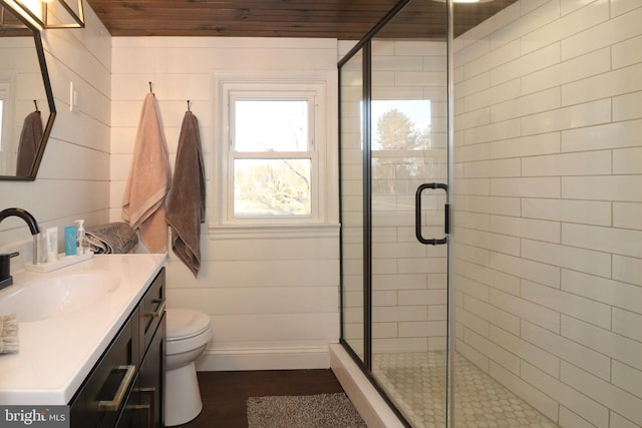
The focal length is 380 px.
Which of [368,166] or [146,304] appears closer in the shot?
[146,304]

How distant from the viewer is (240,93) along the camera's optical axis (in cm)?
247

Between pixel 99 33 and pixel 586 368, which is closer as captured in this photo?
pixel 586 368

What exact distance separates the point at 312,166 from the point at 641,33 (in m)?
1.72

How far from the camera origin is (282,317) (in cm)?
250

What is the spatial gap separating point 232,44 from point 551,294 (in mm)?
2254

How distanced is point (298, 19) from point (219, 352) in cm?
210

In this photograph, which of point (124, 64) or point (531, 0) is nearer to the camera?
point (531, 0)

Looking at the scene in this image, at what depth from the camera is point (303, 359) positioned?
250 centimetres

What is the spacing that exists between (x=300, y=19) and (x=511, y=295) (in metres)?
1.87

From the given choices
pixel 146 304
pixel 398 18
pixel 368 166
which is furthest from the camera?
pixel 368 166

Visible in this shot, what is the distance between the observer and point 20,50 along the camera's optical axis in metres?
1.38

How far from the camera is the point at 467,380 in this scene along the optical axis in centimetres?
162

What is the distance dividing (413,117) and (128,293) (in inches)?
52.3

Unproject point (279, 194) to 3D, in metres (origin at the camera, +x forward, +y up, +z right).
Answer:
(2.52, 0.13, -0.28)

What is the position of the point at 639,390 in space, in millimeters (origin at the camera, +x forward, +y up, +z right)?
(1298, -602, 1085)

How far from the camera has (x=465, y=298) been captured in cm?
164

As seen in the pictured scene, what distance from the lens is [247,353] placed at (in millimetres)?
2471

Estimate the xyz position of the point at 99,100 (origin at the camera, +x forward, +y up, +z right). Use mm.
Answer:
(2176, 648, -1264)

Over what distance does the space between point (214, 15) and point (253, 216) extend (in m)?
1.19

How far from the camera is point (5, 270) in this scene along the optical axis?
3.78ft

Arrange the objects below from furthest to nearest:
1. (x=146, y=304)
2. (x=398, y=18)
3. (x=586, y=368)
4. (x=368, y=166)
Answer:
(x=368, y=166) → (x=398, y=18) → (x=586, y=368) → (x=146, y=304)

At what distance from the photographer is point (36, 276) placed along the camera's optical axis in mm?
1301
